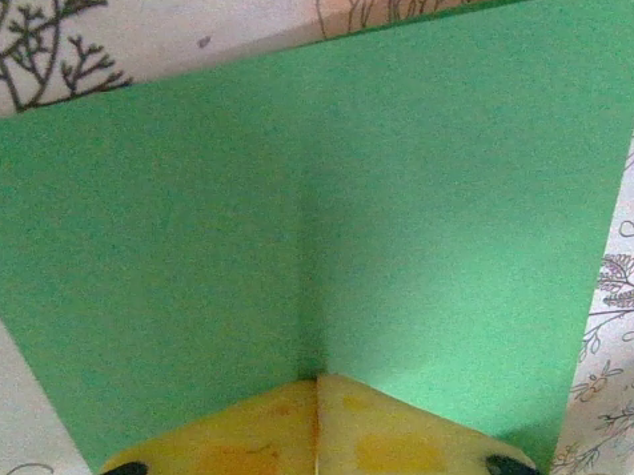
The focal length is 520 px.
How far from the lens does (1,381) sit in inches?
2.66

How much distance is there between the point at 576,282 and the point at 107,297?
8.7 centimetres

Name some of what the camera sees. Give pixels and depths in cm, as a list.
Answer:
- sheet [408,184]: 7.6 cm

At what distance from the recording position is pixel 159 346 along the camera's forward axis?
0.243 ft

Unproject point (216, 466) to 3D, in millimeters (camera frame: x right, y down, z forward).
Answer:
(-12, 28, 65)

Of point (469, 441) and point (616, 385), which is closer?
point (469, 441)

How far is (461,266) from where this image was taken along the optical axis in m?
0.089

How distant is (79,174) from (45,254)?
1.1 centimetres

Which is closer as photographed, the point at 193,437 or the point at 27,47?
the point at 27,47

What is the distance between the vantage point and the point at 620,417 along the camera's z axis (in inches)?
6.01

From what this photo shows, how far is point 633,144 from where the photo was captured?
97mm

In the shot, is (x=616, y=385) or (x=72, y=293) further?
(x=616, y=385)

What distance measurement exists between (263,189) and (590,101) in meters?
0.054

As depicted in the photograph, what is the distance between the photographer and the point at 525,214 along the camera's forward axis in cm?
8.9

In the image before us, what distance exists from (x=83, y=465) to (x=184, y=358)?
2.4 centimetres

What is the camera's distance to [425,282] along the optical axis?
88 millimetres

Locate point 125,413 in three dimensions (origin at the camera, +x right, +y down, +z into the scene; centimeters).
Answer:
(-2.9, 2.6, 7.8)

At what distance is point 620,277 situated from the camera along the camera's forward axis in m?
0.118
